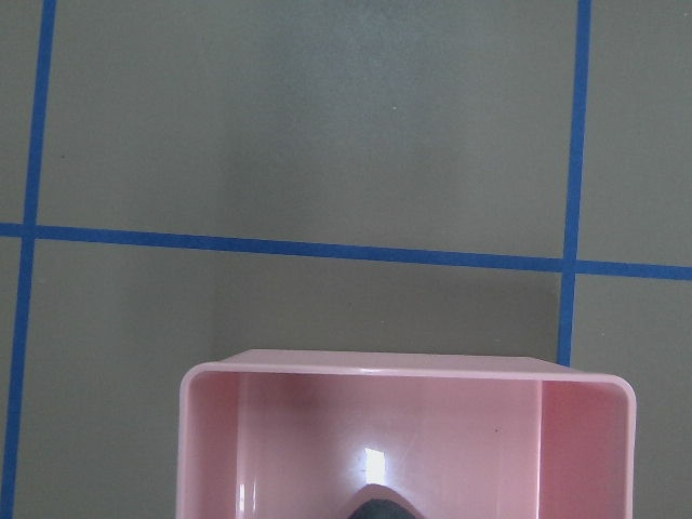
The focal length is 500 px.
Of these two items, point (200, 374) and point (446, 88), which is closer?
point (200, 374)

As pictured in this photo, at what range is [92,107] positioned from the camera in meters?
0.38

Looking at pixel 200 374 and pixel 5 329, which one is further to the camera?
pixel 5 329

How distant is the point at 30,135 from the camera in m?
0.38

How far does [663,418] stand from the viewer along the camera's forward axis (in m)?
0.38

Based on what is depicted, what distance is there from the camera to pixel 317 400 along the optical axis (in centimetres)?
37.2

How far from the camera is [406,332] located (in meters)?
0.38

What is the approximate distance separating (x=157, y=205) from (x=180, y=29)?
135mm

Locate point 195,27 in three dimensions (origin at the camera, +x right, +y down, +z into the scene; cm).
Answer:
(-11.5, -17.4, 37.8)

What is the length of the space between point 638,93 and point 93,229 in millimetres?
425

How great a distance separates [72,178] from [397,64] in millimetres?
259

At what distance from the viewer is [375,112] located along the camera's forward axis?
37.7 cm

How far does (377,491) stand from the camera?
37.0cm

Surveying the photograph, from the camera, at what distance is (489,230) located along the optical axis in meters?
0.38

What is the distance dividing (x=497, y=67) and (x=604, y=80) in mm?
82

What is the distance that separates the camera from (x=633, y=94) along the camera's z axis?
0.38m

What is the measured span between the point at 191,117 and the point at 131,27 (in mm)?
83

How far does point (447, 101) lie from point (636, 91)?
14.4cm

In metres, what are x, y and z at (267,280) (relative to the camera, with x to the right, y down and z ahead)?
(-0.060, 0.017, 0.375)

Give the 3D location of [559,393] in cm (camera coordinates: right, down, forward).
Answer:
(14.9, 9.5, 35.1)
